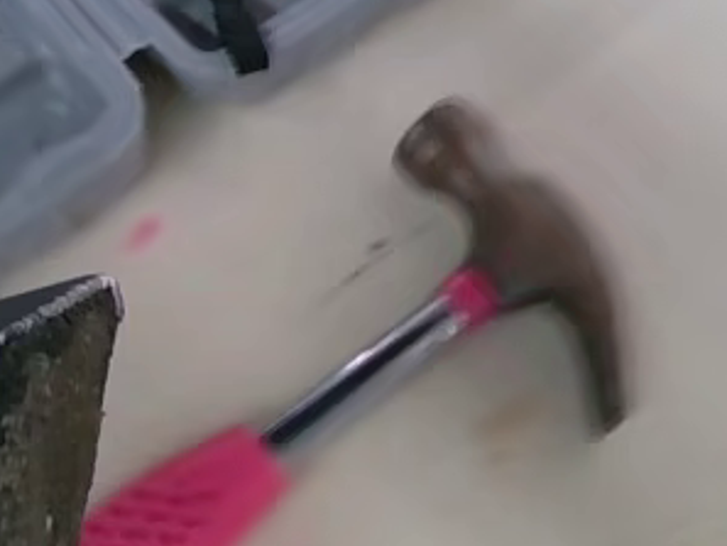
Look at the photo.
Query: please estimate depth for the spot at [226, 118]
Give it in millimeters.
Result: 210 millimeters
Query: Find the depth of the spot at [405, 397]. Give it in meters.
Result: 0.189 meters
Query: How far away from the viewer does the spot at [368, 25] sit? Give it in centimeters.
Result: 21.5 centimeters
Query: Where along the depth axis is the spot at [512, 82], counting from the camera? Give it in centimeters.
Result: 21.6 centimeters
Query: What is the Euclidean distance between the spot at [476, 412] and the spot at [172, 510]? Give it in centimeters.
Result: 6.0 centimeters
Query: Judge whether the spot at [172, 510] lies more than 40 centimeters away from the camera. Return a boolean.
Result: false
